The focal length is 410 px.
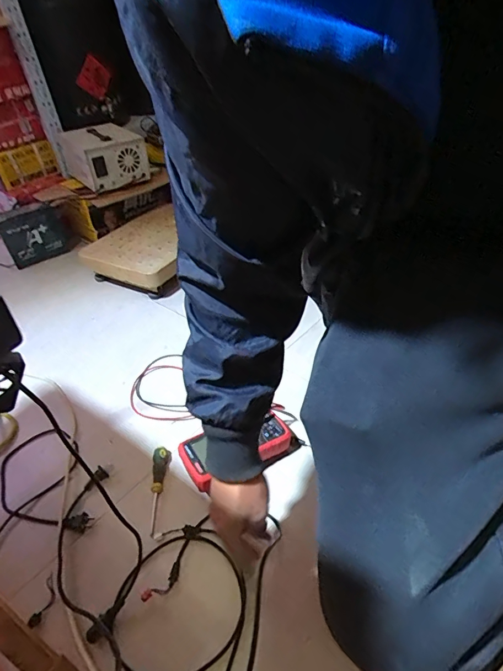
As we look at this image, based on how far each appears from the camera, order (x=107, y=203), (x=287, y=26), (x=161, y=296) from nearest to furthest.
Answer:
(x=287, y=26)
(x=161, y=296)
(x=107, y=203)

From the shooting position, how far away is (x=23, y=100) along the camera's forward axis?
1.273 m

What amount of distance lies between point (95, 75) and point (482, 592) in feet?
5.444

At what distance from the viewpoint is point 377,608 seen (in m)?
0.269

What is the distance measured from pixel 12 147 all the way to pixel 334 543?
61.28 inches

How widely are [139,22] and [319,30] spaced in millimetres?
92

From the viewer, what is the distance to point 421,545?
276 mm

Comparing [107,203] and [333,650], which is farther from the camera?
[107,203]

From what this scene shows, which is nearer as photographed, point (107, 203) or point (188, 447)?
point (188, 447)

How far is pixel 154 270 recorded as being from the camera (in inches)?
43.96

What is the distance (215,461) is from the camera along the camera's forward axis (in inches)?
18.38

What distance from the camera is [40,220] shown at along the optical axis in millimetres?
1339

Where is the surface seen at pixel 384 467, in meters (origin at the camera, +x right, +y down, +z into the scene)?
(0.098, 0.097, 0.298)

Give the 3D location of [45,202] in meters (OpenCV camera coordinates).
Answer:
(-0.656, -0.424, 1.295)

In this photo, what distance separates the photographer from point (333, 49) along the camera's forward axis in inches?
6.58

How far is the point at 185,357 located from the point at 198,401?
52 mm

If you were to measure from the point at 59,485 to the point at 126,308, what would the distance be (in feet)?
1.769

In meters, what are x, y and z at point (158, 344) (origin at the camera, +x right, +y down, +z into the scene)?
(-0.230, 0.021, 1.001)

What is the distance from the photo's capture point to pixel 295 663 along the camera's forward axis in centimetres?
51.3

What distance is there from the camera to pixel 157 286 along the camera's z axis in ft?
3.713

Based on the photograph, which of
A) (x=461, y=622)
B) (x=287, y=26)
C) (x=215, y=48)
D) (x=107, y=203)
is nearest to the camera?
(x=287, y=26)

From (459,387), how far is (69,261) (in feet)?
4.458

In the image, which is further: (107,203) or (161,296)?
(107,203)
